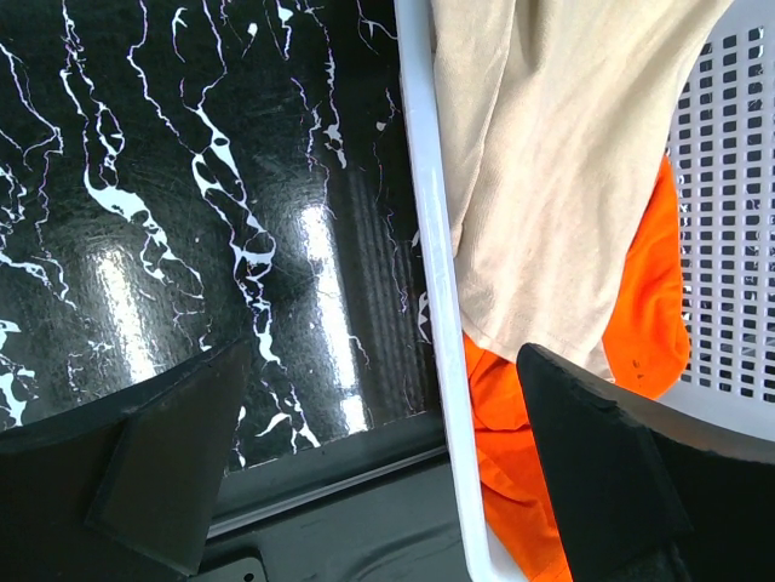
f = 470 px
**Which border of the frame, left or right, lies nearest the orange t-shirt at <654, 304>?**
right

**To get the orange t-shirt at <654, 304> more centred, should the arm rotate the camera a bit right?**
yes

